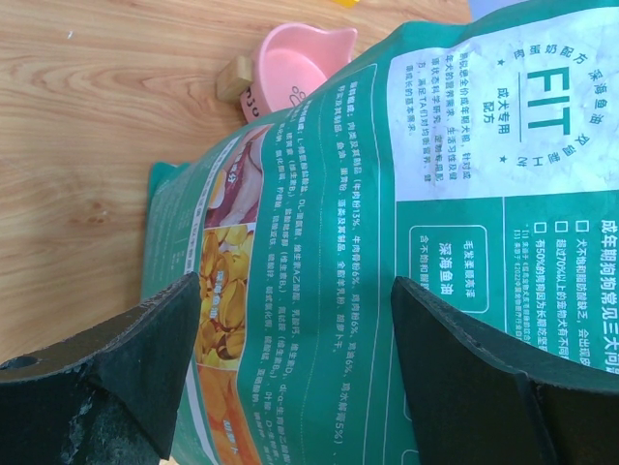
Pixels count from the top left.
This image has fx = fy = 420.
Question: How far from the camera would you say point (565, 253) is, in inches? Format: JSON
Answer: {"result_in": 4.8}

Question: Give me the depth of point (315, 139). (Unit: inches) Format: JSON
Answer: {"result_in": 6.3}

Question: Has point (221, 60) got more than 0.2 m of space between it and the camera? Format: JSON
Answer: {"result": true}

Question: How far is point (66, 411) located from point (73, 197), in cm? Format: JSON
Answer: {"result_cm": 26.6}

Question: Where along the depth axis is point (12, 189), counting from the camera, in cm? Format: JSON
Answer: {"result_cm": 26.4}

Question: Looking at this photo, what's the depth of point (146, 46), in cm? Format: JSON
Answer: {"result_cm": 34.2}

